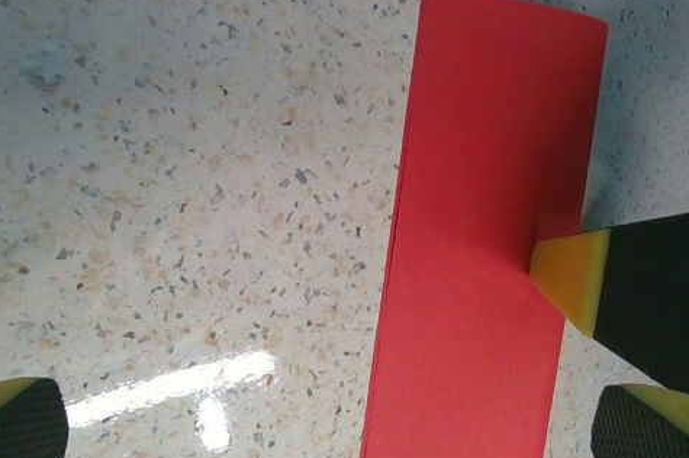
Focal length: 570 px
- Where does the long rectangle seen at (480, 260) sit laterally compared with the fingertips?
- Right by 5.8 cm.
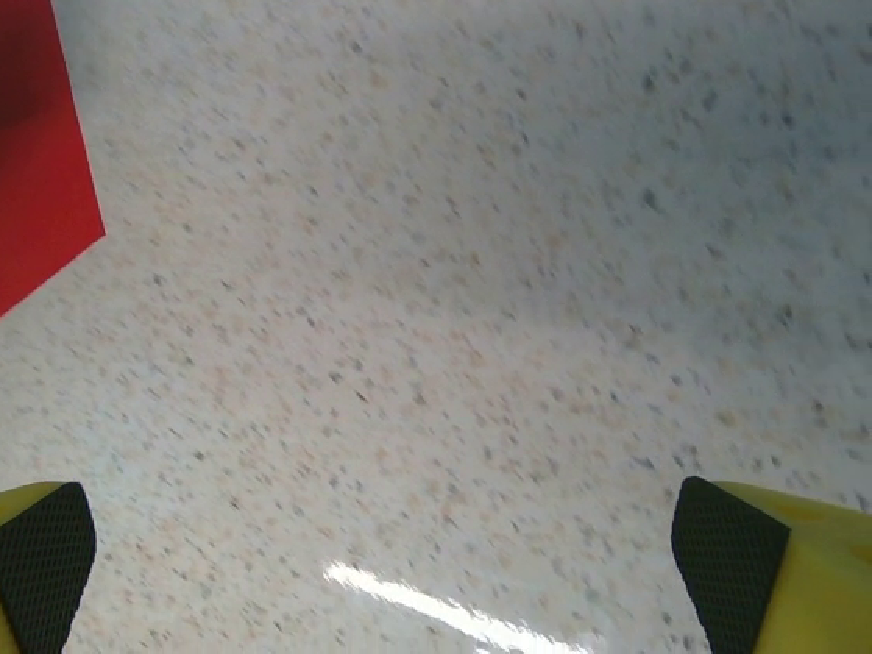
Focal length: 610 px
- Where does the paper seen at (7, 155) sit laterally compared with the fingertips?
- Left by 20.0 cm.
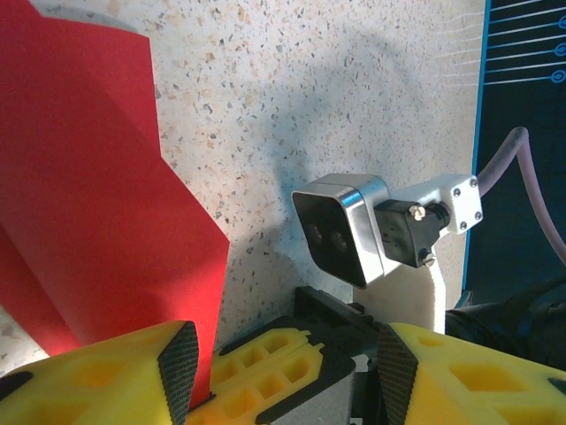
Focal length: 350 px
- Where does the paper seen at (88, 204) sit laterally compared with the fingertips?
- Left by 5.8 cm.
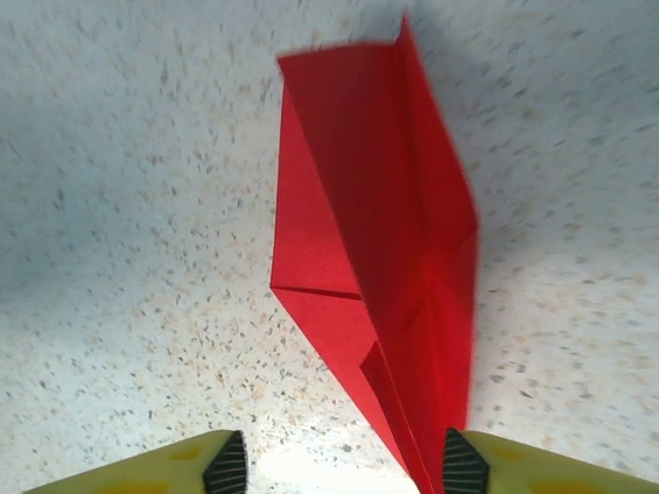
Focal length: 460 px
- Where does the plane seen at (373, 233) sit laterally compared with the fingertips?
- Right by 1.0 cm.
